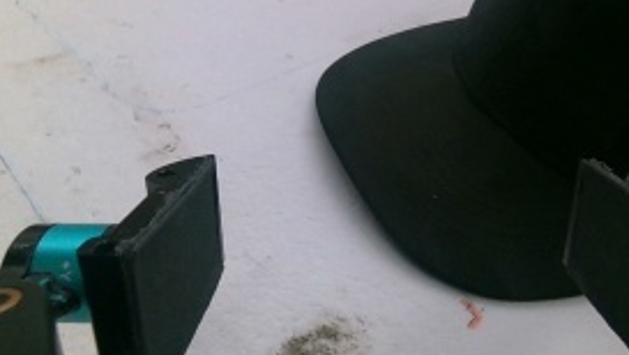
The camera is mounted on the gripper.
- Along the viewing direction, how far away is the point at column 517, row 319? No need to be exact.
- 16 centimetres
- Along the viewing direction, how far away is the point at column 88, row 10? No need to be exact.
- 30 centimetres
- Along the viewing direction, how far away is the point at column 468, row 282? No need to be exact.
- 17 centimetres
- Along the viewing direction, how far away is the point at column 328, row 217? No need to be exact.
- 19 centimetres
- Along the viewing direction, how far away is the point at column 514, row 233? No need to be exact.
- 18 centimetres
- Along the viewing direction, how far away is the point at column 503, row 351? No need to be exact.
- 16 centimetres
